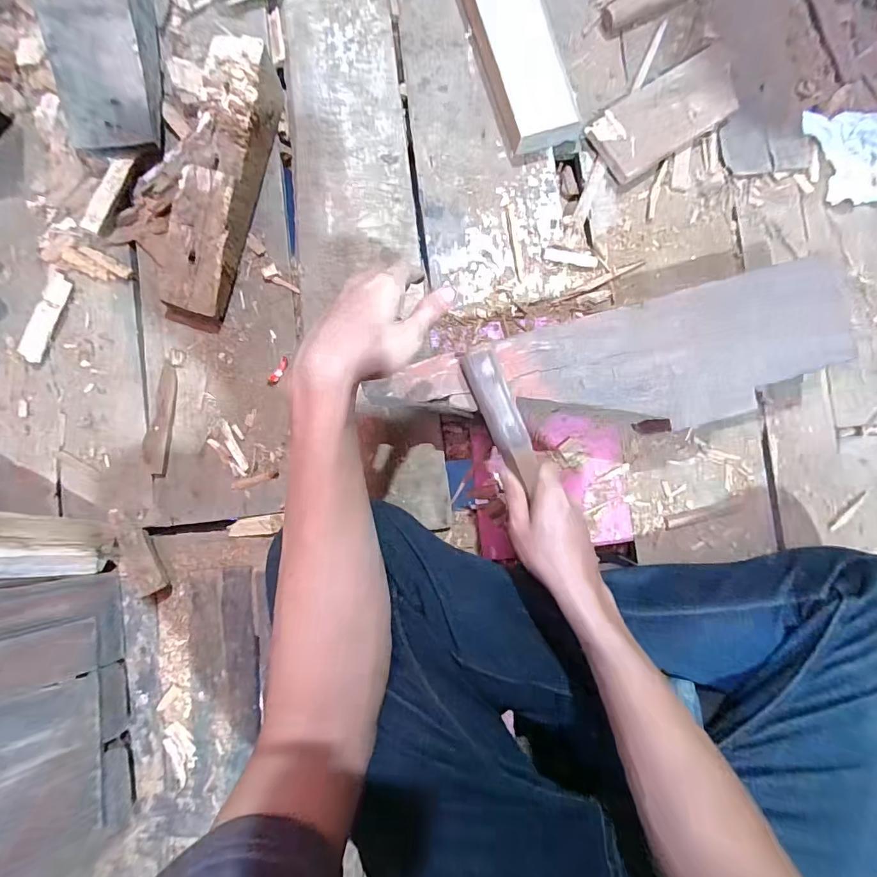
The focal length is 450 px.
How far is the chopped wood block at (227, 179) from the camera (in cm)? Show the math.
Edge pixels: (257, 38), (180, 320)
Physical size ≈ 32.8 cm
Size in the image = √((257 − 180)² + (320 − 38)²) = 292 px
Distance from the camera = focal length × physical size / size in the image = 450 × 32.8 / 292 = 50.5 cm
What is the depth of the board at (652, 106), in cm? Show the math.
Edge pixels: (595, 154), (730, 62)
Physical size ≈ 20.0 cm
Size in the image = √((730 − 595)² + (154 − 62)²) = 163 px
Distance from the camera = focal length × physical size / size in the image = 450 × 20.0 / 163 = 55.2 cm
